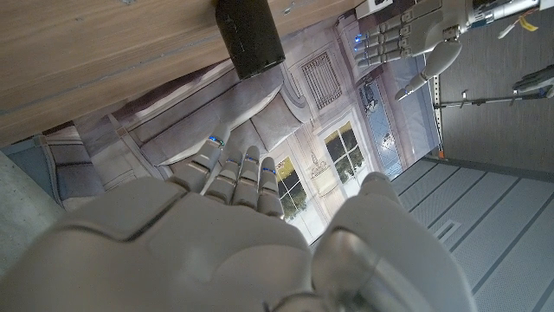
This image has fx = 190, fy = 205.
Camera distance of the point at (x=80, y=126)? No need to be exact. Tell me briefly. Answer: Maybe 0.58 m.
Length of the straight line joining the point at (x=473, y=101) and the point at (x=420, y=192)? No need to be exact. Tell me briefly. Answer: 0.84 m or so.
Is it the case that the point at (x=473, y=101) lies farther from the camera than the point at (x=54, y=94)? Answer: yes
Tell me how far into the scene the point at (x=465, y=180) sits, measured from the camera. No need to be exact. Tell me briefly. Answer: Estimated at 1.80 m.
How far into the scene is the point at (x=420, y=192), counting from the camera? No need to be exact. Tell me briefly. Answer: 1.88 m from the camera.
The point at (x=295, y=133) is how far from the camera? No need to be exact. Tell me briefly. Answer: Roughly 0.82 m from the viewpoint.
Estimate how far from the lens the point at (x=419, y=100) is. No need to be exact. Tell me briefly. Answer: Its depth is about 1.07 m.
